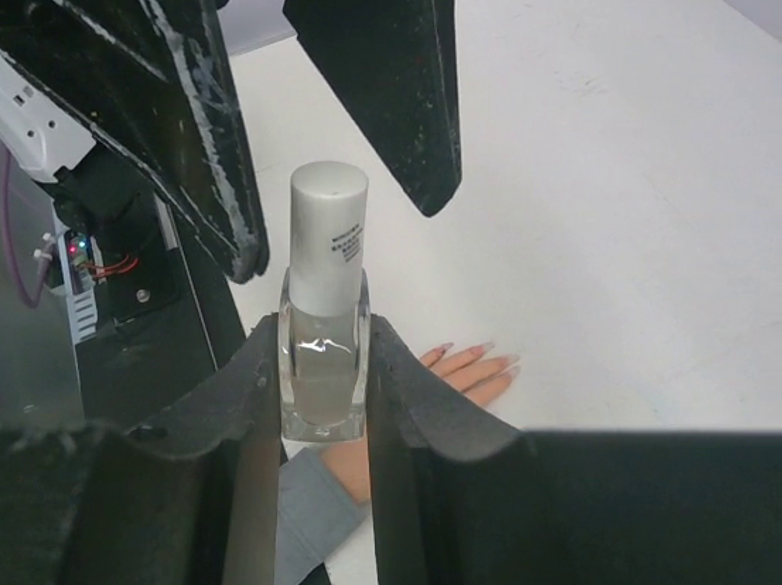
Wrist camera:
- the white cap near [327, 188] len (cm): 3.2
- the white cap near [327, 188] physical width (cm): 1.4
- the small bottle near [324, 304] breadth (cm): 2.0
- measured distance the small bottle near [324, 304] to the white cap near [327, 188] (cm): 2.6
